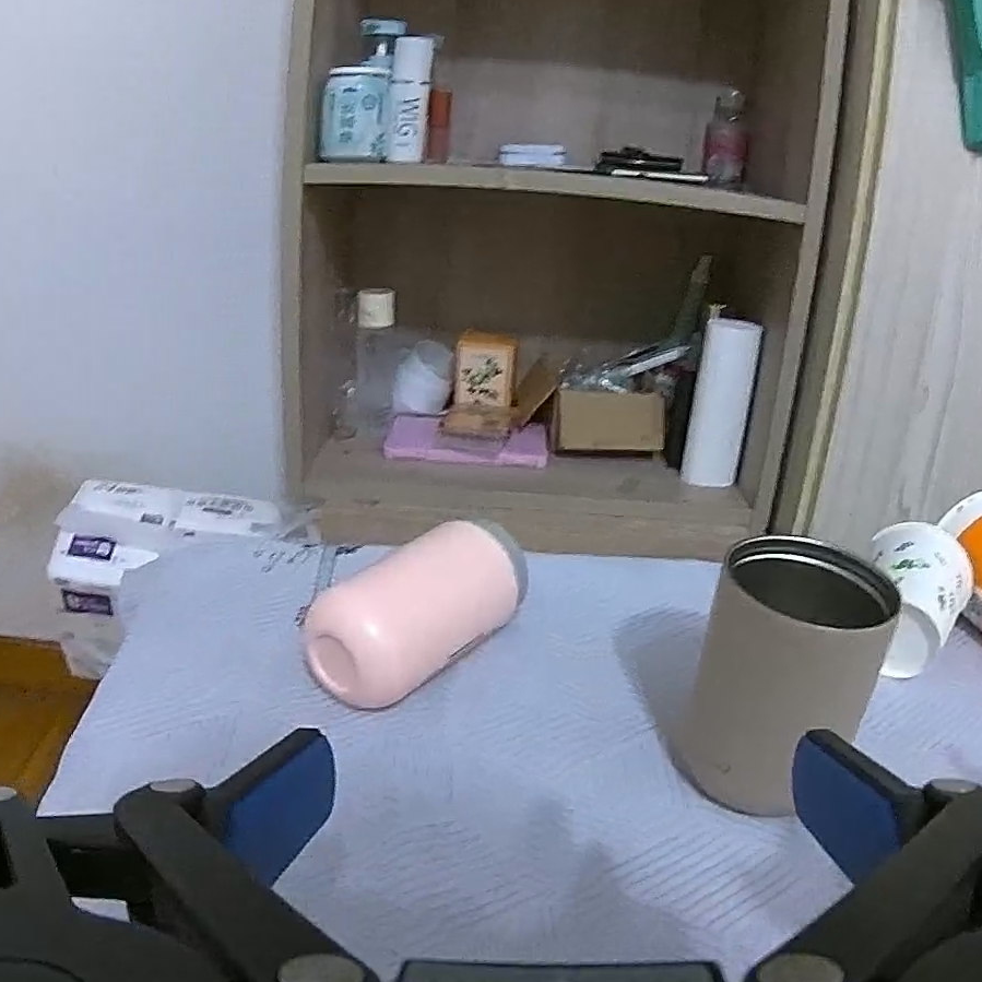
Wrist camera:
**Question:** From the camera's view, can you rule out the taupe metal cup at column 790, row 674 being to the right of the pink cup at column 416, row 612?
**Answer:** no

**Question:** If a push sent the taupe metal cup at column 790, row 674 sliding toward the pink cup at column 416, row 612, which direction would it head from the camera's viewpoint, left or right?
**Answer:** left

